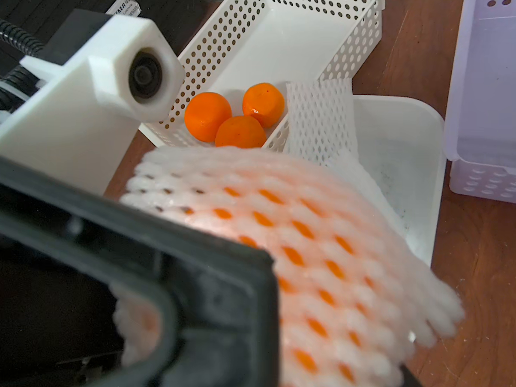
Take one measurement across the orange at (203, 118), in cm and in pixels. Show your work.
Real span ≈ 7.0 cm
Edge pixels: (192, 135), (220, 95)
Span in the image = √((220 - 192)² + (135 - 95)²) = 49 px
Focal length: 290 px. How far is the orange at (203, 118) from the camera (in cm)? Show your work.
Depth = focal length × real span / span in the image = 290 × 7.0 / 49 = 41.4 cm
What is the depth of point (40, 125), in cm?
8.9
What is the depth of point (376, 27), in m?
0.388
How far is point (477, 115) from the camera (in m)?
0.326
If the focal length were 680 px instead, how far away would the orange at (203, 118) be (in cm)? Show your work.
Depth = focal length × real span / span in the image = 680 × 7.0 / 49 = 97.1 cm
